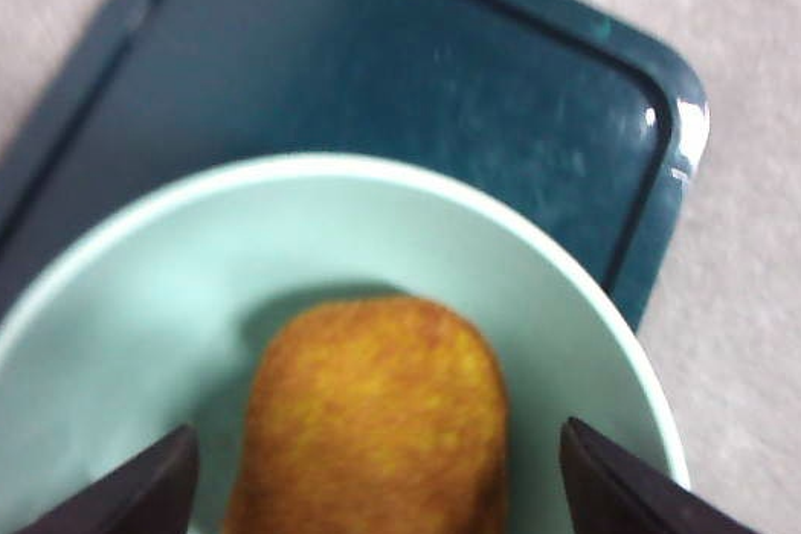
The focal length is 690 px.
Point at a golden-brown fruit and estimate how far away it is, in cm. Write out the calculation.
Location: (371, 466)
Edge pixels: (238, 467), (507, 467)
Apparent size = 507 − 238 = 269 px
True size ≈ 4.7 cm
Depth = focal length × true size / apparent size = 690 × 4.7 / 269 = 12.1 cm
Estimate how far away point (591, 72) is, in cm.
19.8
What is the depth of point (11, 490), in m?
0.123
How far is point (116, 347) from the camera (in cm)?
14.3
